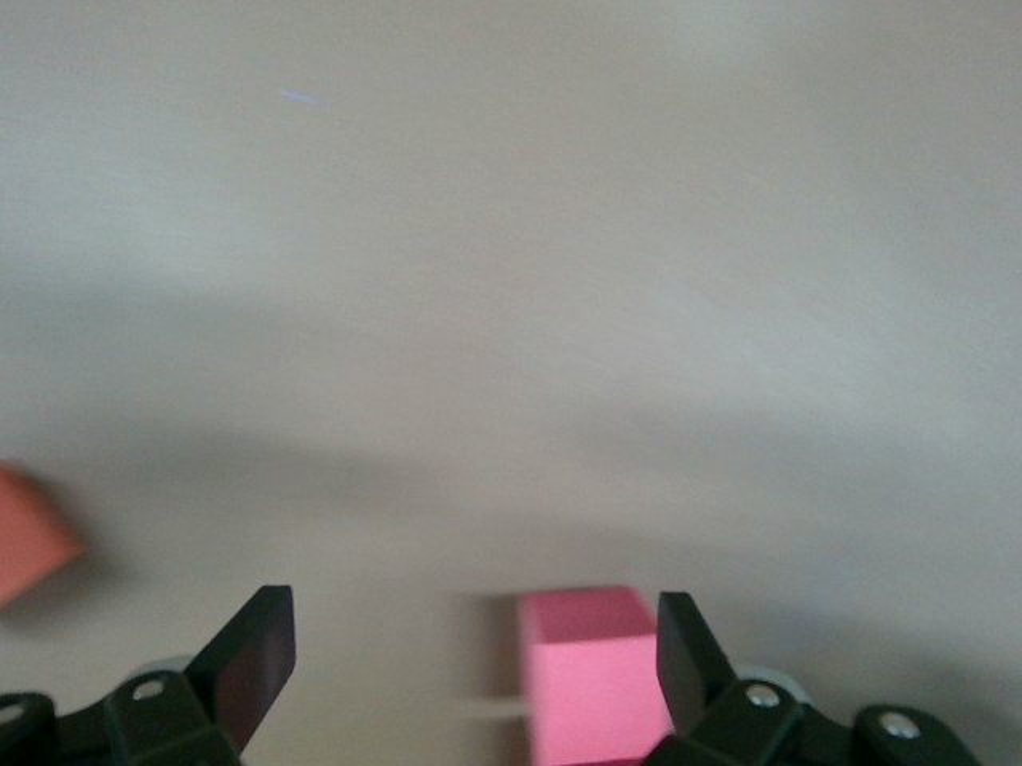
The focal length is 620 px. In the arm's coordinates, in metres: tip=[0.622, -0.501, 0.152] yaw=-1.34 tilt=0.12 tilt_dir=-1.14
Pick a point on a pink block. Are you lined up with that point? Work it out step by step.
Pink block: at (591, 685)
Going straight down, the gripper lands at: (460, 491)
Error right in the picture ≈ 0.054 m
Error up in the picture ≈ -0.076 m
Picture right, in the arm's axes = (cos(yaw), sin(yaw)) = (cos(-1.34), sin(-1.34)) = (0.229, -0.973)
Picture up, in the arm's axes = (-sin(yaw), cos(yaw)) = (0.973, 0.229)
Move = error right × picture right + error up × picture up = 0.054 × (0.229, -0.973) + (-0.076) × (0.973, 0.229) = (-0.062, -0.070) m
Target = tip + move = (0.622, -0.501) + (-0.062, -0.070) = (0.560, -0.571) m
Length of the move = √((-0.062)² + (-0.070)²) = 0.094 m
Lined up (within 0.02 m)? 0.094 ≥ 0.02, so no
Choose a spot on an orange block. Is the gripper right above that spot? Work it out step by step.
Orange block: at (37, 541)
Going straight down, the gripper lands at: (460, 491)
Error right in the picture ≈ -0.202 m
Error up in the picture ≈ -0.013 m
Picture right, in the arm's axes = (cos(yaw), sin(yaw)) = (cos(-1.34), sin(-1.34)) = (0.229, -0.973)
Picture up, in the arm's axes = (-sin(yaw), cos(yaw)) = (0.973, 0.229)
Move = error right × picture right + error up × picture up = -0.202 × (0.229, -0.973) + (-0.013) × (0.973, 0.229) = (-0.059, 0.194) m
Target = tip + move = (0.622, -0.501) + (-0.059, 0.194) = (0.563, -0.307) m
Length of the move = √((-0.059)² + 0.194²) = 0.203 m
Lined up (within 0.02 m)? 0.203 ≥ 0.02, so no
